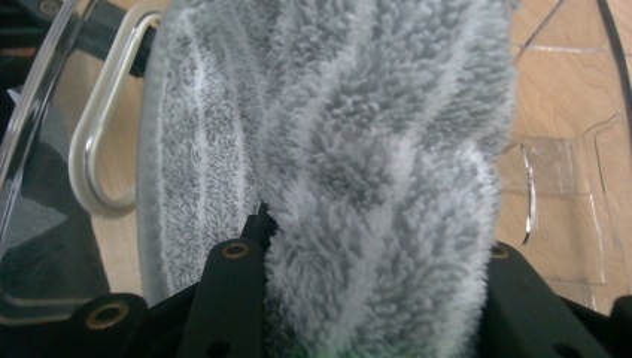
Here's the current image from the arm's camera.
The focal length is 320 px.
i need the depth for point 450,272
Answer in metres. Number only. 0.061
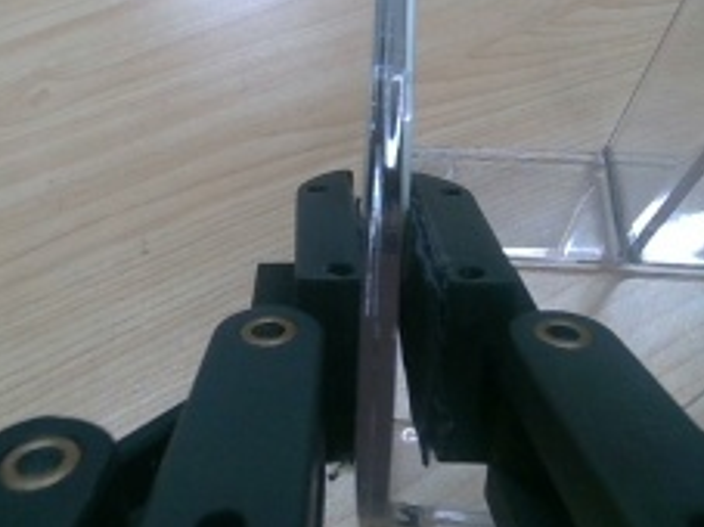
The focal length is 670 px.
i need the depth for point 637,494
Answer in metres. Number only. 0.054
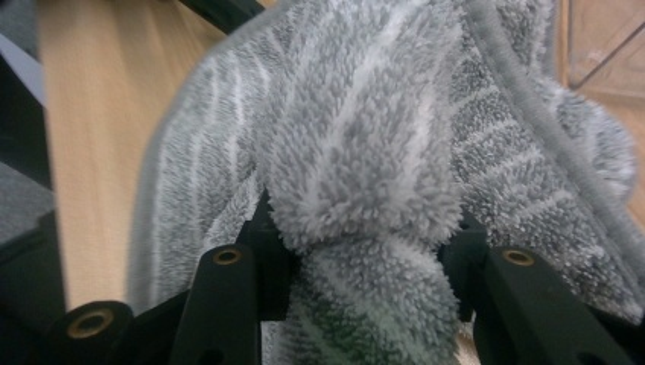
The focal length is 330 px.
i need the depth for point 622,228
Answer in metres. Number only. 0.090
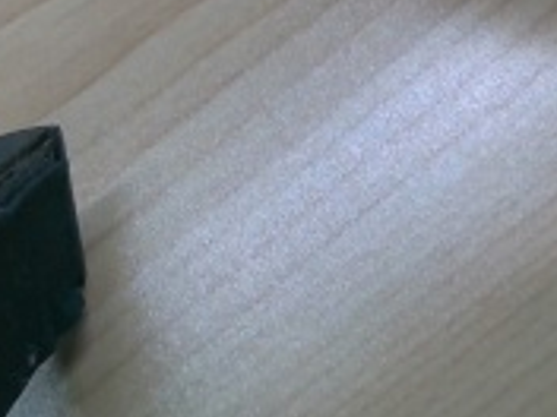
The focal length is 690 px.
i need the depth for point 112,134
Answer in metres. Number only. 0.105
